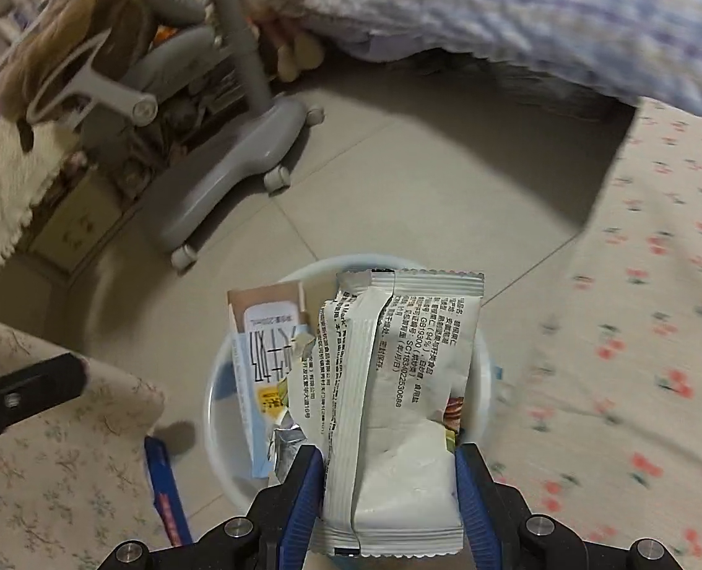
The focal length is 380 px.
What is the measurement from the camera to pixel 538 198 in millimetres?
616

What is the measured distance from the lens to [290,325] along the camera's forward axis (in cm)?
22.7

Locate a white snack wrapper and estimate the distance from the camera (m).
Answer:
(400,393), 0.115 m

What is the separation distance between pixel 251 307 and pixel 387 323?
0.421ft

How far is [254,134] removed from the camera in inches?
38.03

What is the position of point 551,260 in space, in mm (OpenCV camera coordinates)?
(308, -48, 535)

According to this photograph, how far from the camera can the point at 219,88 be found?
1321mm

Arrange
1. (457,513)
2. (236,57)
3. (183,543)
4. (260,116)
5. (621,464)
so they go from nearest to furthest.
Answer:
(457,513) < (621,464) < (183,543) < (236,57) < (260,116)

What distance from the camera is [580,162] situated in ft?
2.058

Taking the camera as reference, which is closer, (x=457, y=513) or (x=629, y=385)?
(x=457, y=513)

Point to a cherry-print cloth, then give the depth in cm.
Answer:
(697, 356), 12.4 cm

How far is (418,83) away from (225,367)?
1068mm

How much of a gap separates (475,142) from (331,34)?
665mm

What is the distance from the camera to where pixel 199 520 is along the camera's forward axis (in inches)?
20.32

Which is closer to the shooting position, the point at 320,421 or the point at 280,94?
the point at 320,421

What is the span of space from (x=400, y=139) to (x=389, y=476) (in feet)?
2.886

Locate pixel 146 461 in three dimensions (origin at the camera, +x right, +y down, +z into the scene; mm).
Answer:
(-369, 285, 547)

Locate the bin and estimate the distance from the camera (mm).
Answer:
(220, 400), 241 mm

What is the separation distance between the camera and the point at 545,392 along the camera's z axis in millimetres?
157

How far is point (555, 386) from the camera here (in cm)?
15.6
